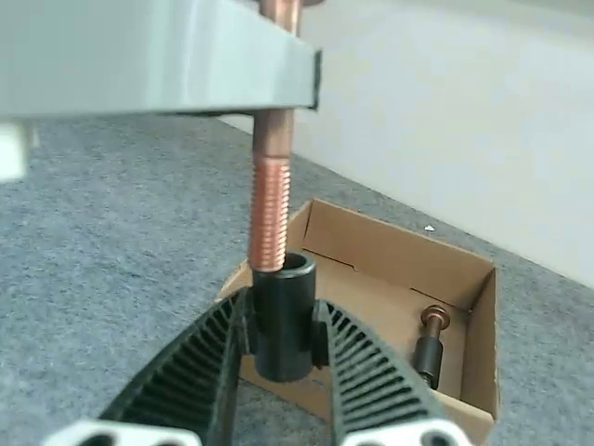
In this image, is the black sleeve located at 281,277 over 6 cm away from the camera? yes
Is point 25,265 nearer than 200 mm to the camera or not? no
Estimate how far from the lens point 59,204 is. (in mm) 377 mm
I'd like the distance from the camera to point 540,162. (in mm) 397 mm
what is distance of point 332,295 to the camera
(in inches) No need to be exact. 13 in
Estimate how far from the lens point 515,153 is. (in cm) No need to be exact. 41 cm
